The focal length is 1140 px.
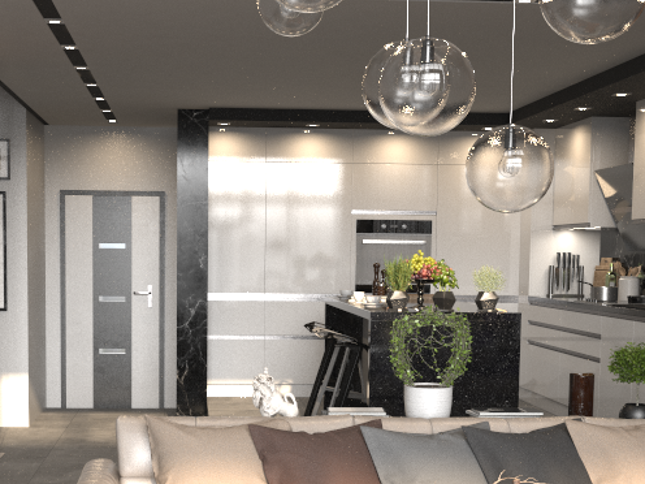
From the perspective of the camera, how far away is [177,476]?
4.24 meters

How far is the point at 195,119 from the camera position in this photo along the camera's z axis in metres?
9.39

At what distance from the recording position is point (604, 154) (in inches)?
351

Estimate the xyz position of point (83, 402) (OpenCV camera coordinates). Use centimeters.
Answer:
(-226, 152, 1061)

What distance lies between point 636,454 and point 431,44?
2322mm

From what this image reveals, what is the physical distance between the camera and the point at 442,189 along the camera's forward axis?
996 cm

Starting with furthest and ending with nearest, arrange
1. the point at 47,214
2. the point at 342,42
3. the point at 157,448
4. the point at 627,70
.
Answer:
the point at 47,214, the point at 627,70, the point at 342,42, the point at 157,448

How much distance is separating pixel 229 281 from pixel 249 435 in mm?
5375

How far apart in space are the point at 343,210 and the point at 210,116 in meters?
1.44

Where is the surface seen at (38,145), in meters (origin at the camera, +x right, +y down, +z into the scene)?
(-2.54, -0.86, 10.18)

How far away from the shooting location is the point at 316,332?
7664 millimetres

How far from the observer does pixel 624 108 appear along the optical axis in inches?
333

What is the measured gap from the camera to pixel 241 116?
9.31 m

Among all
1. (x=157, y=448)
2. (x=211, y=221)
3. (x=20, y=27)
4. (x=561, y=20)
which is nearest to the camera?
(x=561, y=20)

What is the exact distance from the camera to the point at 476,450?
4.44 m

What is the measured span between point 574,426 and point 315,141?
5.61 metres

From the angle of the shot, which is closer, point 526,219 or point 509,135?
point 509,135

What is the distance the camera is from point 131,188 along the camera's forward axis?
35.1ft

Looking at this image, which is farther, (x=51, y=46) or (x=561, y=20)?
(x=51, y=46)

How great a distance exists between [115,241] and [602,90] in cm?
496

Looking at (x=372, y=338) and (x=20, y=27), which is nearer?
(x=20, y=27)

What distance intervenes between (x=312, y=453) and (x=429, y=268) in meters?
2.75

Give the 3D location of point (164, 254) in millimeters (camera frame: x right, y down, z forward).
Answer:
(-1491, 119, 10716)
